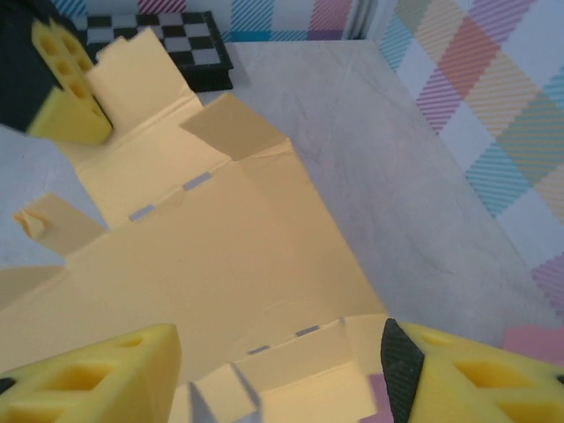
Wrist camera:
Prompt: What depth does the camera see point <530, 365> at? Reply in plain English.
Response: The camera is 6.6cm from point <530, 365>.

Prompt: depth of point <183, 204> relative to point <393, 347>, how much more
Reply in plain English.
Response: Just about 13.3cm.

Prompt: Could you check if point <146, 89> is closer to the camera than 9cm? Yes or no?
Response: No.

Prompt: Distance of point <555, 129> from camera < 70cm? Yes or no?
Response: Yes.

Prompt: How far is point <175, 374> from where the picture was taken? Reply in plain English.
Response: It's about 9.2cm away.

